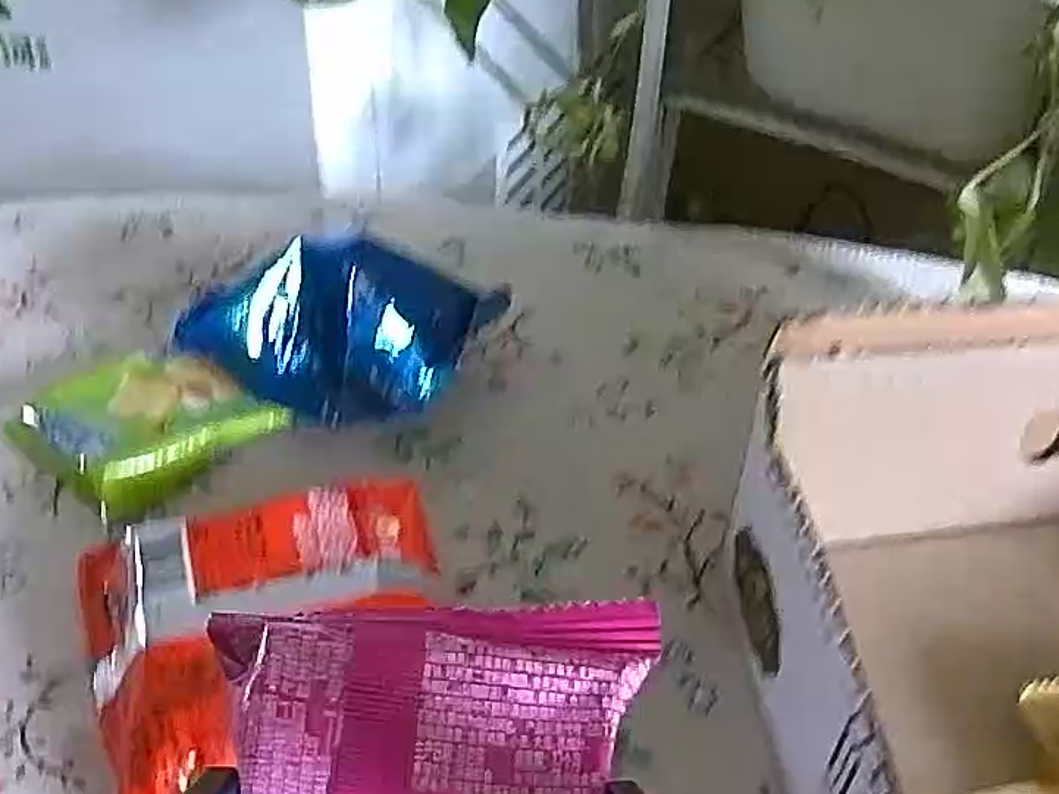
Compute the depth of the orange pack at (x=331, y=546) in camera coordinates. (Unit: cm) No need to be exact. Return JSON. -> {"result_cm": 28}
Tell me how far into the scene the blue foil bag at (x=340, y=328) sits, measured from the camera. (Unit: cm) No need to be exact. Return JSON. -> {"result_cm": 32}
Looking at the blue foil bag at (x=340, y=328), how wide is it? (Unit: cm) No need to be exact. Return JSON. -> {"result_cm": 7}
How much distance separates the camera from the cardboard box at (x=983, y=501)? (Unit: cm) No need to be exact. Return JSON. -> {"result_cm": 29}
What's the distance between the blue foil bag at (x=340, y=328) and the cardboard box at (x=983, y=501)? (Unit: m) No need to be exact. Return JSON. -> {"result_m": 0.20}
